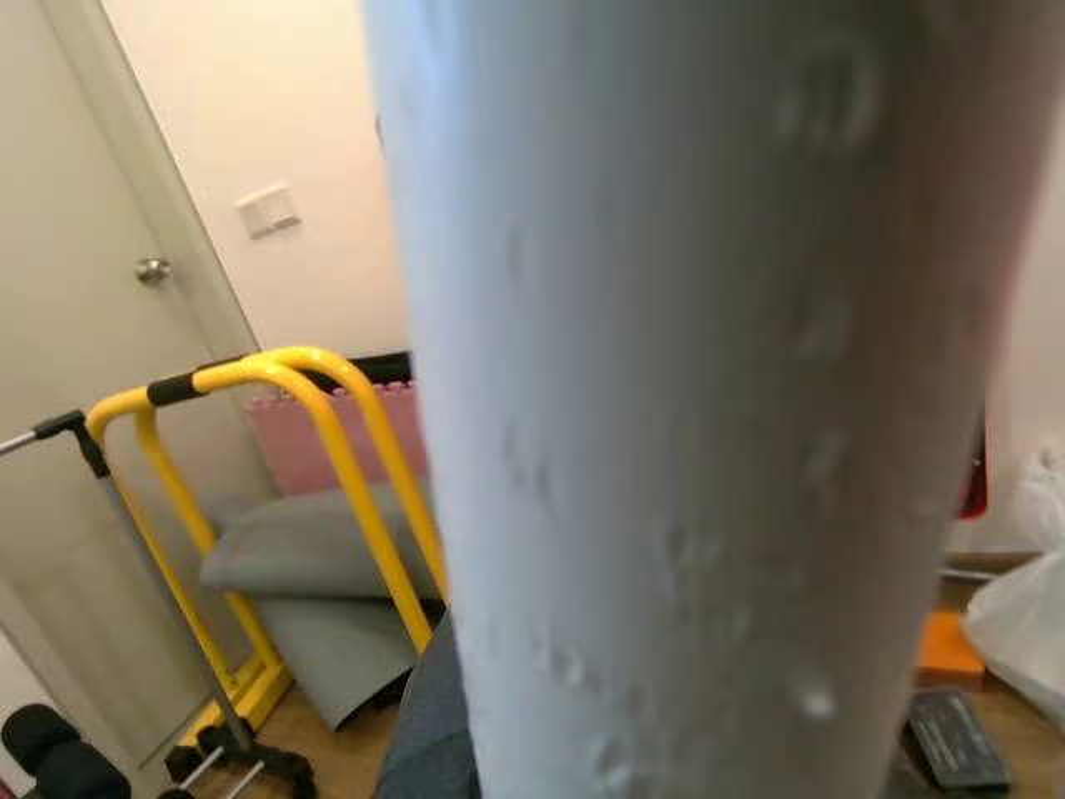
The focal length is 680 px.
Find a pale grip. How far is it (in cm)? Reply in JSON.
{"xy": [666, 400], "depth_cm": 4.9}
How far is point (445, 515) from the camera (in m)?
0.06
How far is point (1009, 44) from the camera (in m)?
0.06
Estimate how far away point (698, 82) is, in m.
0.06
